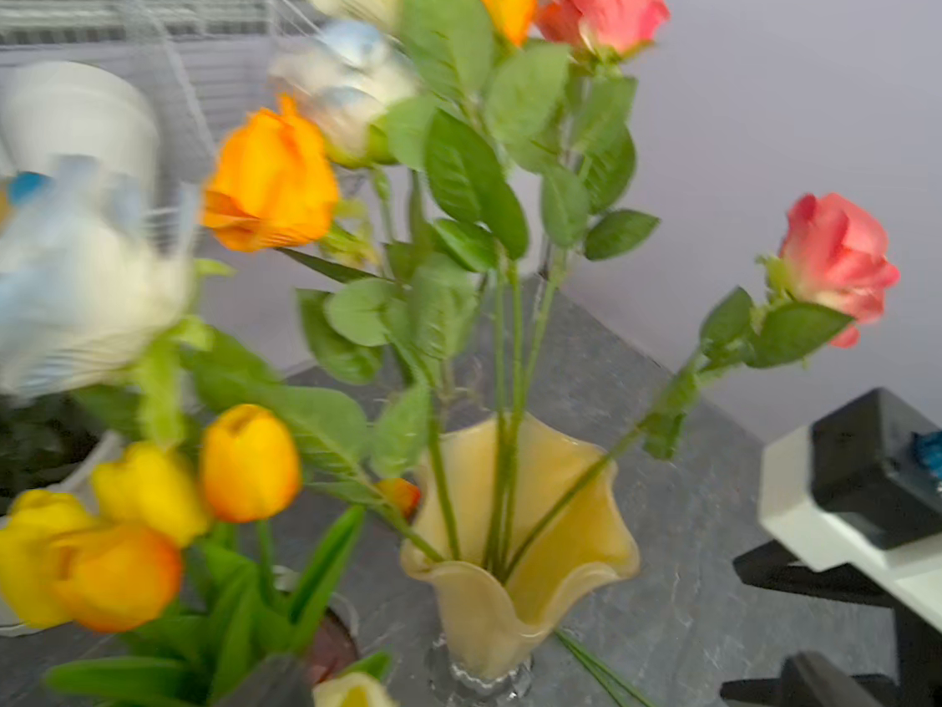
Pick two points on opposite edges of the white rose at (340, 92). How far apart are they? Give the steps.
True span ≈ 5.2 cm
Opposite edges: (307, 118), (395, 50)
Apparent span = √((395 - 307)² + (118 - 50)²) = 111 px
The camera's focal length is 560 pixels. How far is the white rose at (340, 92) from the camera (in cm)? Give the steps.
Distance from the camera = focal length · true span / apparent span = 560 · 5.2 / 111 = 26.2 cm
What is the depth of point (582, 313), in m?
0.894
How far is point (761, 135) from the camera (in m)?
0.661
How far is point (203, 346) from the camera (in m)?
0.202
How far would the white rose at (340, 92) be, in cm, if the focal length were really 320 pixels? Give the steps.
Distance from the camera = focal length · true span / apparent span = 320 · 5.2 / 111 = 15.0 cm
